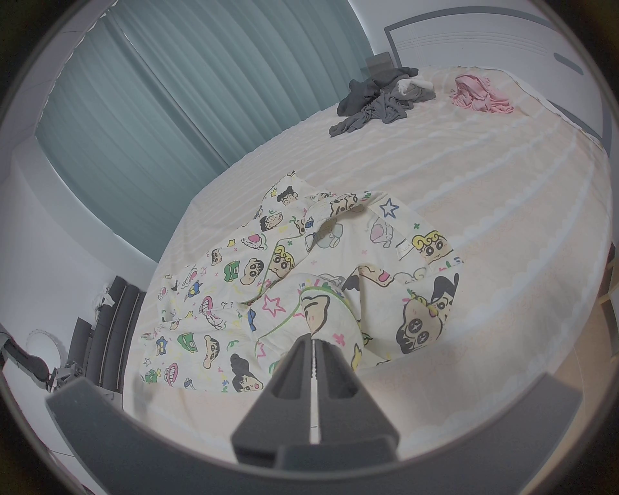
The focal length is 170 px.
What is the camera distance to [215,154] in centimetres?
125.9

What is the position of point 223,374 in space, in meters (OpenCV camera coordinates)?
(-0.111, 0.164, 0.168)

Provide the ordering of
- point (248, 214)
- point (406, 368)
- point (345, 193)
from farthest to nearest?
point (248, 214) → point (345, 193) → point (406, 368)

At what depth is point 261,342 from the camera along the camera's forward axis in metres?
0.135

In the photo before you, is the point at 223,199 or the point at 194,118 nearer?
the point at 223,199

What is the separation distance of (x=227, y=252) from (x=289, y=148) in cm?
54.6

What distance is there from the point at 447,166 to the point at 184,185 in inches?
75.89

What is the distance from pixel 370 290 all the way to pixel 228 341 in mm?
181

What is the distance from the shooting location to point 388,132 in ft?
1.177

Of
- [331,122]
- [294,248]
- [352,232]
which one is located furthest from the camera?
[331,122]

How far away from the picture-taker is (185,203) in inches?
59.12

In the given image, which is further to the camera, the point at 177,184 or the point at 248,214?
the point at 177,184

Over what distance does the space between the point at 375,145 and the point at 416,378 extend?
432mm

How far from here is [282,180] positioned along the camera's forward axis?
1.153 feet

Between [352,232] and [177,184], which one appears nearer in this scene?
[352,232]

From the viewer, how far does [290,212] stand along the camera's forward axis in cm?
29.0

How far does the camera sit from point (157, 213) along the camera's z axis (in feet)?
4.814

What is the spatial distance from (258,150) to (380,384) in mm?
1218

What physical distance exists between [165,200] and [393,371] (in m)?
2.148

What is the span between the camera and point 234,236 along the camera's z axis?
353 mm

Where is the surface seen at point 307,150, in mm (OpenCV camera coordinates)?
(-4, -332, 521)

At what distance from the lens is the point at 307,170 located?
413 mm

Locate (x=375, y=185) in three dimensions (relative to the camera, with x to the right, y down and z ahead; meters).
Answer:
(0.112, -0.104, 0.260)
